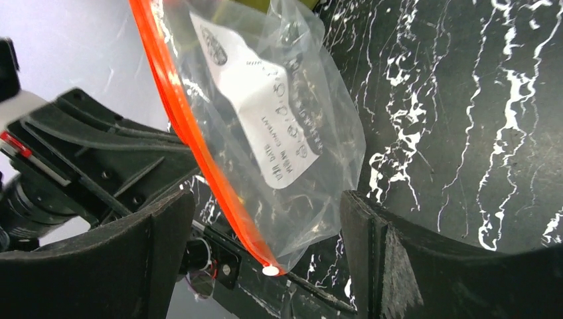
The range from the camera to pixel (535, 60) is 29 cm.
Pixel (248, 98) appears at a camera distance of 19 cm.
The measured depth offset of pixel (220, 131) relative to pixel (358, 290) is 7 cm.
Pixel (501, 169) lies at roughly 30 cm from the camera.
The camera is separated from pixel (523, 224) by 29 cm.
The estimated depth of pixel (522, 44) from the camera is 30 cm.
